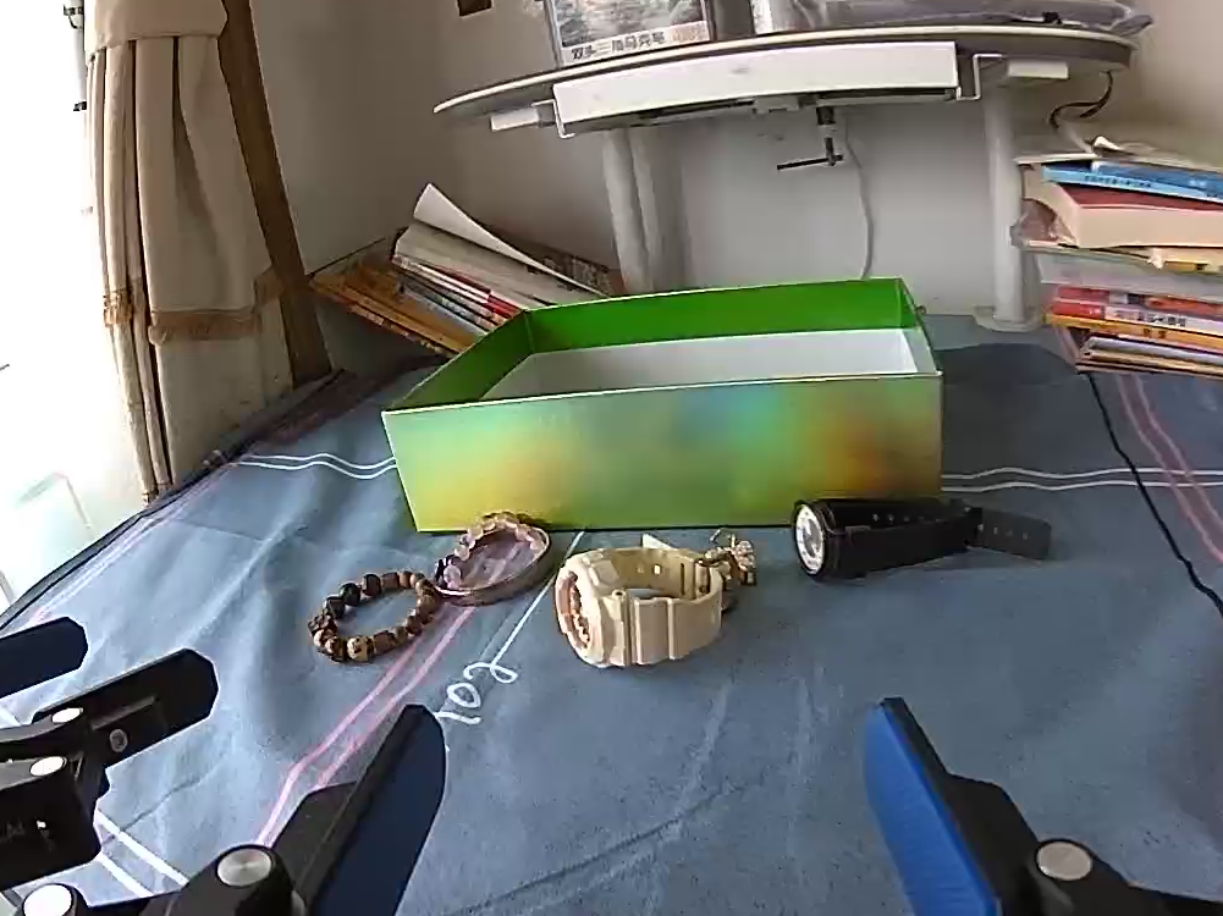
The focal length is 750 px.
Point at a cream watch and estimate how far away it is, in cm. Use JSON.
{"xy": [624, 606], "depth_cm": 25.9}
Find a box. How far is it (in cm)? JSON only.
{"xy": [693, 408], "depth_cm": 33.2}
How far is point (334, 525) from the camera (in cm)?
42.9
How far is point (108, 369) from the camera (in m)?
0.496
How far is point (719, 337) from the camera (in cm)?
51.8
